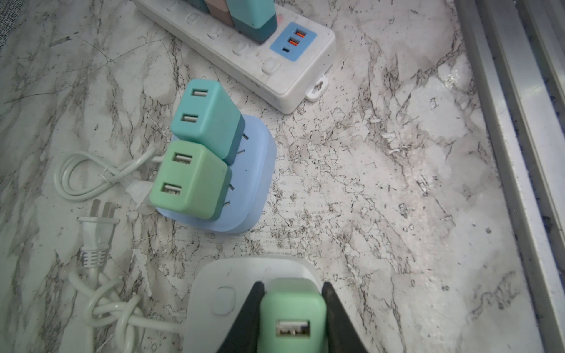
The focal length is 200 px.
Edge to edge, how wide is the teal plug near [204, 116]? About 4.7 centimeters
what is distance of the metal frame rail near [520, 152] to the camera About 15.0 centimeters
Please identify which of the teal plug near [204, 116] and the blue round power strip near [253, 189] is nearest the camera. The teal plug
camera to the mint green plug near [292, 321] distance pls About 7.2 centimeters
